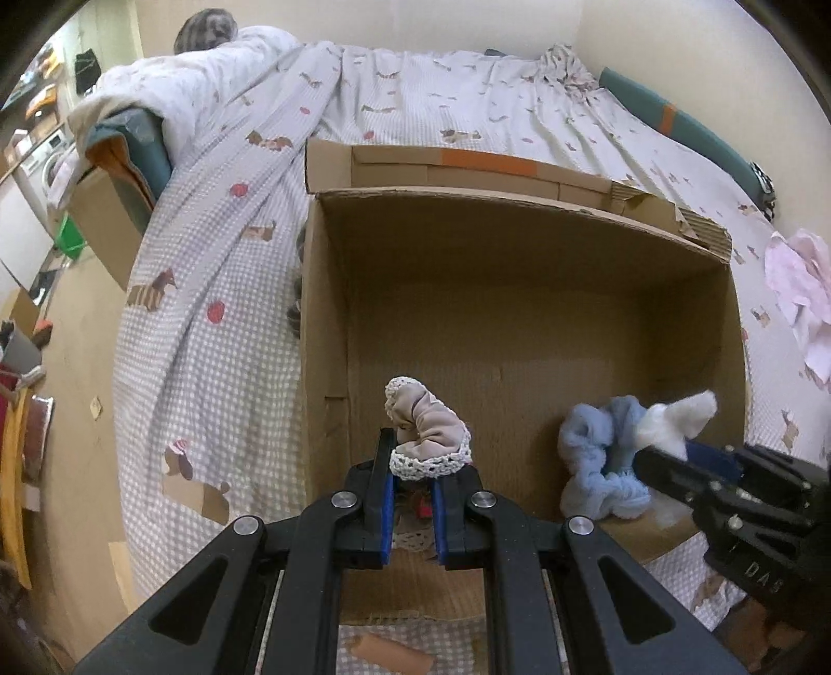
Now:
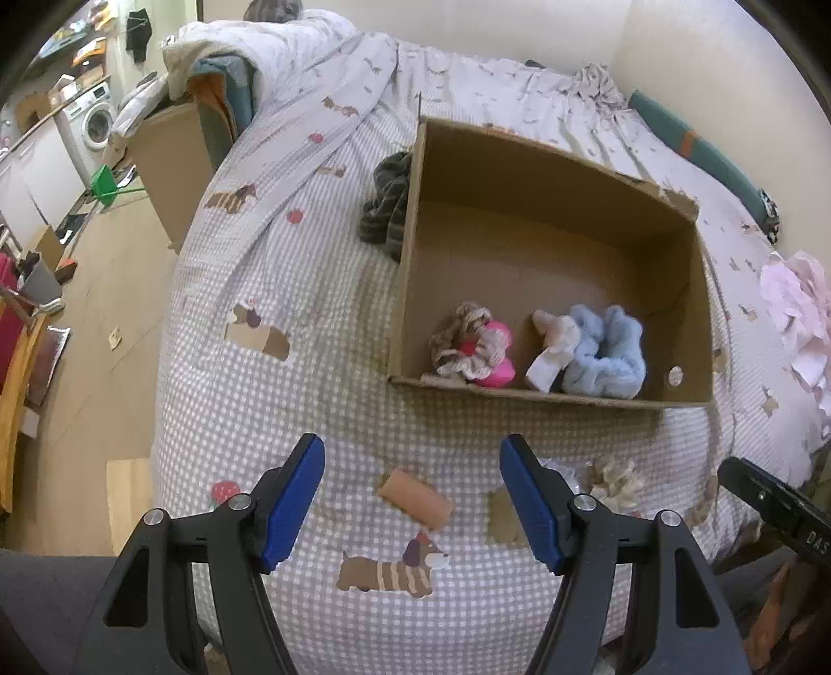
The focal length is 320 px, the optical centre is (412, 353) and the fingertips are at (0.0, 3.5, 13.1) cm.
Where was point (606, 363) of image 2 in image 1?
[616, 483]
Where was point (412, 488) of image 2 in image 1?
[387, 650]
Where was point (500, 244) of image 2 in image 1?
[472, 334]
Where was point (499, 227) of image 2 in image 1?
[468, 307]
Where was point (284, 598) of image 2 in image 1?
out of view
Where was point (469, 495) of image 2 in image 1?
[450, 646]
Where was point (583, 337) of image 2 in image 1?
[588, 451]
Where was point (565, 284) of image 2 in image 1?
[557, 370]
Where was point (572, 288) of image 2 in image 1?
[567, 373]
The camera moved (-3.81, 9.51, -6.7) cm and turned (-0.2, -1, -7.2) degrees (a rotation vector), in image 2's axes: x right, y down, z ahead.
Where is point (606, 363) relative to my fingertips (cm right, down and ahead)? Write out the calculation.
Same point in image 1: (616, 483)
Lens distortion: too large to triangulate
Depth ≈ 23.4 cm
Right of the camera ≈ 16.4 cm
Down from the camera ≈ 0.9 cm
From the fingertips = (right, down, depth) − fingertips = (16.4, 0.9, 23.4) − (0.0, 3.5, 13.1) = (16.4, -2.6, 10.3) cm
Between the fingers? no
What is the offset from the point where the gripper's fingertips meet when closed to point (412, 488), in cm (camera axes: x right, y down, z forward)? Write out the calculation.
Same point in image 1: (387, 650)
Lens distortion: too large to triangulate
Depth ≈ 20.8 cm
Right of the camera ≈ 0.0 cm
Down from the camera ≈ 9.4 cm
From the fingertips = (right, down, depth) − fingertips = (0.0, 9.4, 20.8) − (0.0, 3.5, 13.1) = (0.0, 5.9, 7.7) cm
Between the fingers? no
